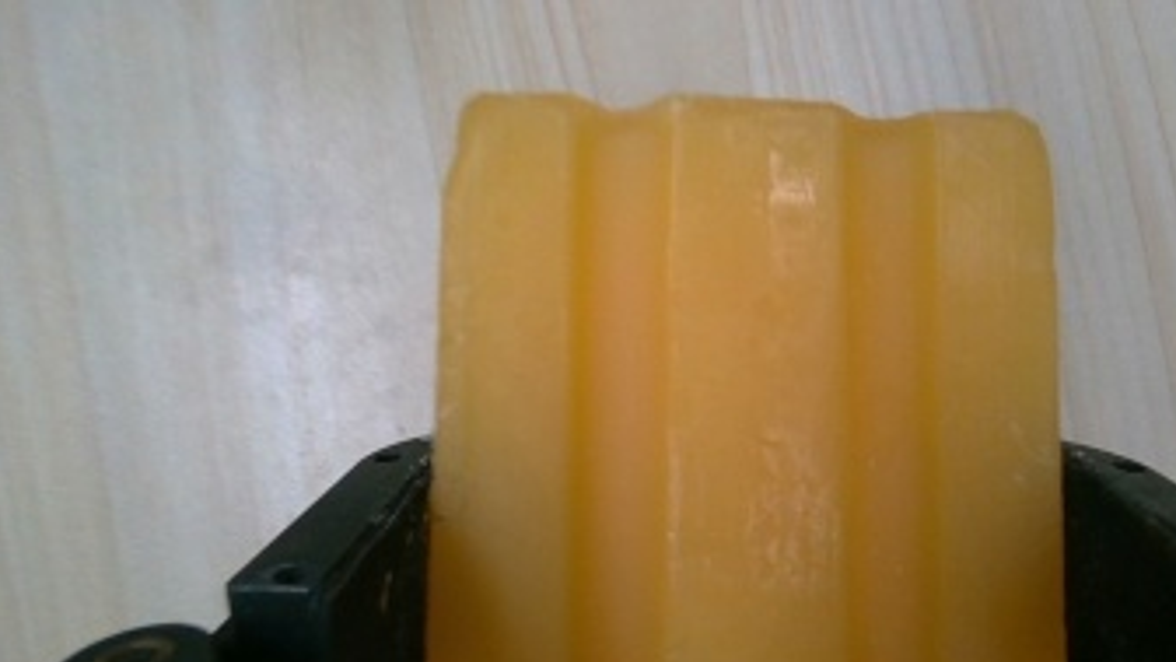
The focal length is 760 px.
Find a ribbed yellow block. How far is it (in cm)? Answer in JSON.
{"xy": [747, 656], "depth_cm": 7.3}
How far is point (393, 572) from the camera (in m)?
0.07
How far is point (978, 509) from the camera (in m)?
0.08
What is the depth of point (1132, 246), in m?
0.18
